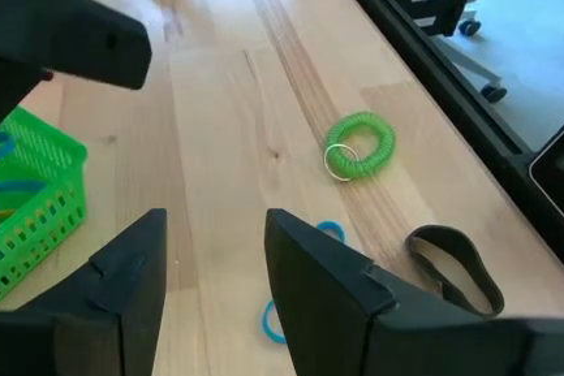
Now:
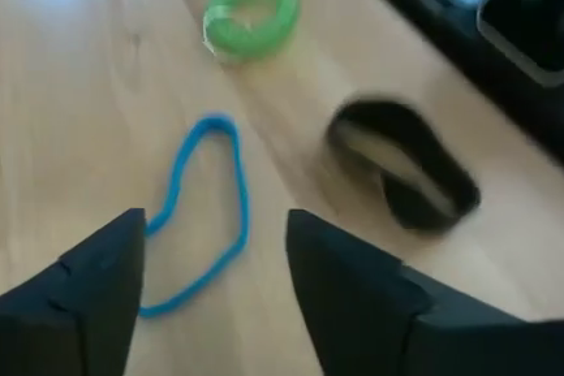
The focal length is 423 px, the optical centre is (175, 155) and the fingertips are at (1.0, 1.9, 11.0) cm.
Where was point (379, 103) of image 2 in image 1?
[444, 231]
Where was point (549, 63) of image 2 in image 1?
out of view
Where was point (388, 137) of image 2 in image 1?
[449, 254]
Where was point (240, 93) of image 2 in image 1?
[348, 203]
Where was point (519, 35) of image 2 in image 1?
[556, 193]
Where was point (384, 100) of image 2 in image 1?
[450, 227]
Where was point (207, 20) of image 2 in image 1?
[328, 148]
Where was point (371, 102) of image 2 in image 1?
[439, 229]
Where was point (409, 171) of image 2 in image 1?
[460, 280]
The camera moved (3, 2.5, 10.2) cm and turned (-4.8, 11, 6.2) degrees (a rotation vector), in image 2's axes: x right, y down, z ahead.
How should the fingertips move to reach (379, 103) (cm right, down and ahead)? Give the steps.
In image 1: (444, 231)
Lens distortion: small
Without the rotation = (444, 231) rotated by (4.8, -11, -6.2) degrees = (344, 167)
Disparity in y = 167 − 103 = 64 px
Pixels from centre = 167 − 155 = 12 px
Depth = (focal length × move down − pixels from centre × move ahead) / disparity = (423 × 2.5 − 12 × 10.2) / 64 = (1057.5 − 122.4) / 64 = 935.1 / 64 = 14.6 cm
Right of the camera = (x − centre x) × depth / focal length = (379 − 175) × 14.6 / 423 = 7.0 cm
Down from the camera = (y − centre y) × depth / focal length = (103 − 155) × 14.6 / 423 = -1.8 cm
Offset = (right, down, depth) − fingertips = (7.0, -1.8, 14.6) − (1.0, 1.9, 11.0) = (6.0, -3.7, 3.6) cm
Would the fingertips close on that exact spot? no
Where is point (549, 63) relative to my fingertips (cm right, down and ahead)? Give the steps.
In image 1: out of view, so can't triangulate
Depth by eye ≈ 14.9 cm
Right of the camera = (x − centre x) × depth / focal length = (549 − 175) × 14.9 / 423 = 13.2 cm
Down from the camera = (y − centre y) × depth / focal length = (63 − 155) × 14.9 / 423 = -3.2 cm
Offset = (right, down, depth) − fingertips = (13.2, -3.2, 14.9) − (1.0, 1.9, 11.0) = (12.2, -5.1, 3.9) cm
Would the fingertips close on that exact spot? no
